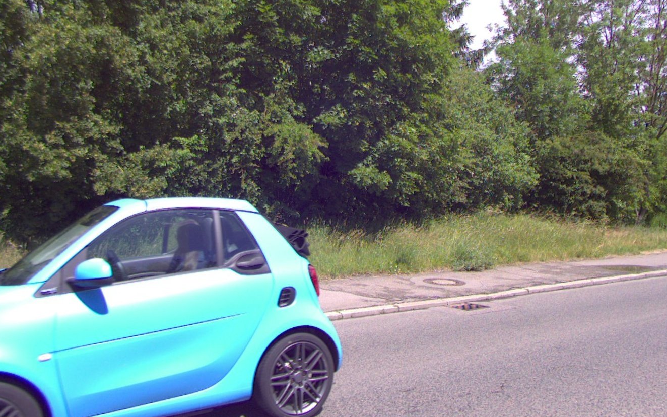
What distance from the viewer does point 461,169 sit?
18517 millimetres

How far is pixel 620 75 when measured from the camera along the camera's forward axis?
2414 cm

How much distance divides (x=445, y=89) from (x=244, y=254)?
14059 millimetres

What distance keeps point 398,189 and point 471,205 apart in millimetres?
4289

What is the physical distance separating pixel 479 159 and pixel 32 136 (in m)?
14.4

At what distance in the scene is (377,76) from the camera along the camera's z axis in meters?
12.0

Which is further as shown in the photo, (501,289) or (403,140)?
(403,140)

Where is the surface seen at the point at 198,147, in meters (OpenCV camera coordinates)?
(-3.61, -1.56, 13.06)

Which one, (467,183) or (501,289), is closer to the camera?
(501,289)

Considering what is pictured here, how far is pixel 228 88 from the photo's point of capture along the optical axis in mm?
11989

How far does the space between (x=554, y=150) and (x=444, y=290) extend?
1431cm

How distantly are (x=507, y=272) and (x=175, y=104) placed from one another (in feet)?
26.2

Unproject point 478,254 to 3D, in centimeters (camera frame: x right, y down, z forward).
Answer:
(320, 96, 1119)

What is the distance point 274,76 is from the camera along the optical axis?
41.2 feet

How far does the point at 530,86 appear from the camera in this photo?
801 inches

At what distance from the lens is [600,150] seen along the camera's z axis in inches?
830

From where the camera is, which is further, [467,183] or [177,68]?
[467,183]

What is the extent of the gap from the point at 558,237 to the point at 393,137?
642 cm

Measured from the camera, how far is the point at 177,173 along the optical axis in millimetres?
12493

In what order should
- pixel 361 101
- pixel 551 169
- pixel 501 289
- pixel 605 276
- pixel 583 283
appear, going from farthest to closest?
pixel 551 169 > pixel 361 101 > pixel 605 276 > pixel 583 283 > pixel 501 289

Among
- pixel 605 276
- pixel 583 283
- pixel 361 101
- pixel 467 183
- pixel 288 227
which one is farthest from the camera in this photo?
pixel 467 183

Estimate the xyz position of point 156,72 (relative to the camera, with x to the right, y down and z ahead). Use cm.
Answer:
(-380, -281, 1036)

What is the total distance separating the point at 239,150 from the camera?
1209 cm
